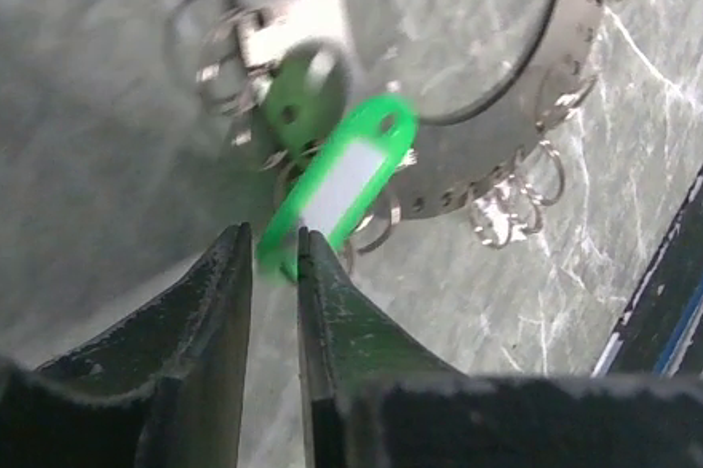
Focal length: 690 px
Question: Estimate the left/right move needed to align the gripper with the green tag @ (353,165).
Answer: Right by 1.7 centimetres

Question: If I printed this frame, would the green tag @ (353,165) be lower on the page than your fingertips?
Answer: No

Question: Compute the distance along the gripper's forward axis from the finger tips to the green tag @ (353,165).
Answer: 1.1 centimetres

